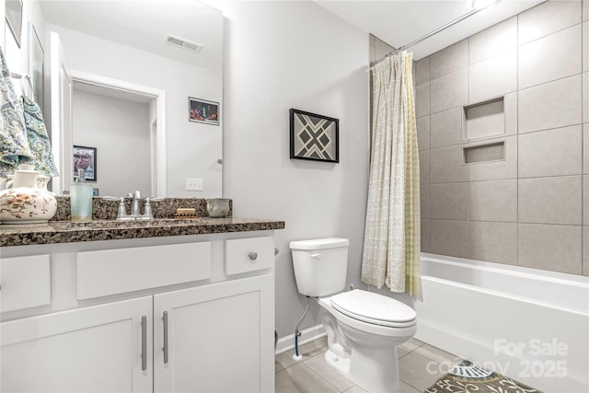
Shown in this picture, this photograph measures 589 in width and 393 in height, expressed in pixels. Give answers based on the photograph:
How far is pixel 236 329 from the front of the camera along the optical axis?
1.11m

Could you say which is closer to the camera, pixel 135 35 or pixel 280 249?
pixel 135 35

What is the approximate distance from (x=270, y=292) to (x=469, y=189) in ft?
7.01

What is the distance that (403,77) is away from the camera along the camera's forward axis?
6.97ft

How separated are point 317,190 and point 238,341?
123 cm

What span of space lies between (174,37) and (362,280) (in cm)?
208

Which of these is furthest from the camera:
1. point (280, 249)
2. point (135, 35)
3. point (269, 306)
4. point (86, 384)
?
point (280, 249)

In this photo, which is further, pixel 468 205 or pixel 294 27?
pixel 468 205

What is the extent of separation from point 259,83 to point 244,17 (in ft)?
1.32

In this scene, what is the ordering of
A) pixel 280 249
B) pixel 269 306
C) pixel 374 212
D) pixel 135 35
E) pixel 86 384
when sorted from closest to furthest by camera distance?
pixel 86 384, pixel 269 306, pixel 135 35, pixel 280 249, pixel 374 212

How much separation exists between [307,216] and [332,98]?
920 mm

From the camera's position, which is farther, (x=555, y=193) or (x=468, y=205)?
(x=468, y=205)

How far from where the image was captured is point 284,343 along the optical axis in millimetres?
1896

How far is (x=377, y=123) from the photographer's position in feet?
7.52

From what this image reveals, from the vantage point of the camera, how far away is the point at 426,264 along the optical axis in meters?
2.68

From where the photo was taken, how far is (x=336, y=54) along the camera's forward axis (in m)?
2.22

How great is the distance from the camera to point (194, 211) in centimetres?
156

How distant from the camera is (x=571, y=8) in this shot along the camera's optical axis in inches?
77.2

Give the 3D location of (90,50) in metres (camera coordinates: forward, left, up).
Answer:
(1.36, 0.96, 0.69)

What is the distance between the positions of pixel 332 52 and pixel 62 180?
191 cm

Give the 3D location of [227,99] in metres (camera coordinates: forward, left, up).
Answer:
(1.72, 0.40, 0.58)

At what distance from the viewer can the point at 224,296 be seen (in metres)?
1.08

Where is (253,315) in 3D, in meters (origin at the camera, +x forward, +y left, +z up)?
(1.16, 0.16, -0.47)
